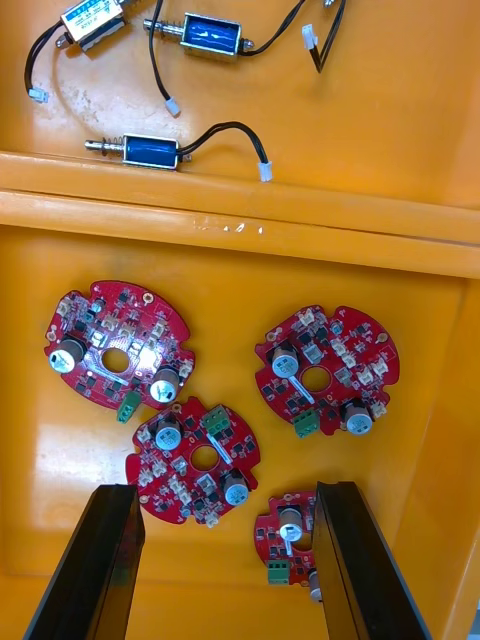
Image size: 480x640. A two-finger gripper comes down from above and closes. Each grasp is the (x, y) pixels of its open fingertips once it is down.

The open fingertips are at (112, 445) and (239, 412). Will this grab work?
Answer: Yes

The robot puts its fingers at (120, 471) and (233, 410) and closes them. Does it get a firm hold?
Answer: Yes

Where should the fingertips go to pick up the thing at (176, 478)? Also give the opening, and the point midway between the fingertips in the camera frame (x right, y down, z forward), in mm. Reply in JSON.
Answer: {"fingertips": [[102, 425], [211, 392]], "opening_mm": 77, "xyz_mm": [-49, 66, 260]}

